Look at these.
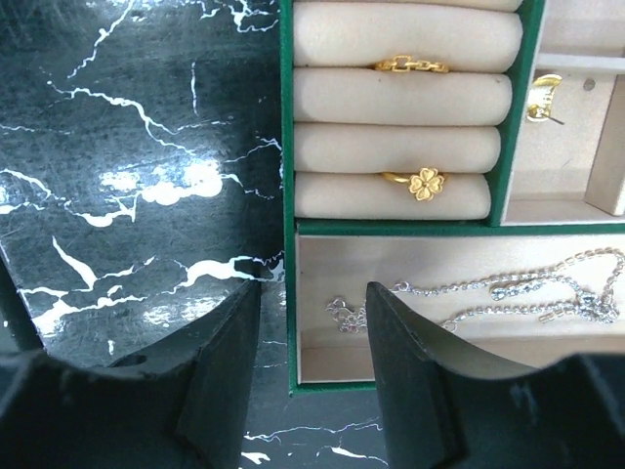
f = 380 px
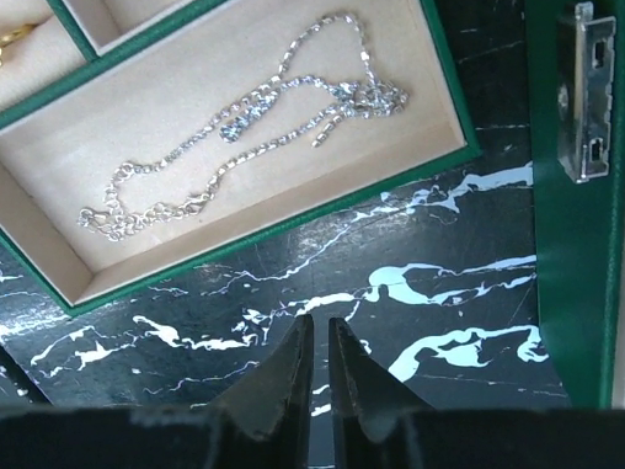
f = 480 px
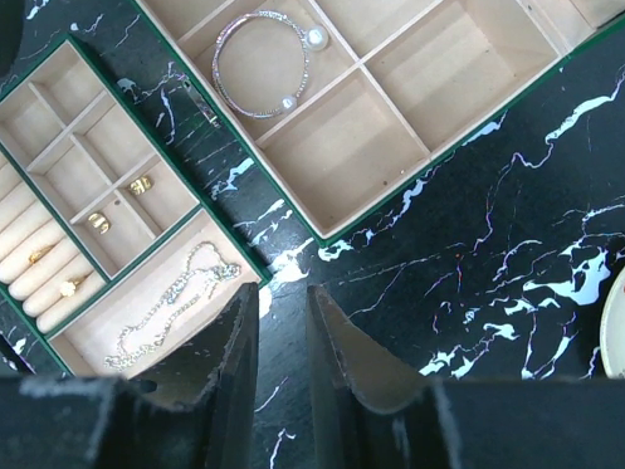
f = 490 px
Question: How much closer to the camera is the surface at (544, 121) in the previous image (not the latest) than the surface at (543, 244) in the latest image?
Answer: 0.197 meters

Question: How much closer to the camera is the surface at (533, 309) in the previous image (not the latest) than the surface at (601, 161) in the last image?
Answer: 0.141 meters

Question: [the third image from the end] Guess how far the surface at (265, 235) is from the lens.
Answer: 0.145 meters

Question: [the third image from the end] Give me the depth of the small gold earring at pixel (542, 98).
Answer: 0.123 meters

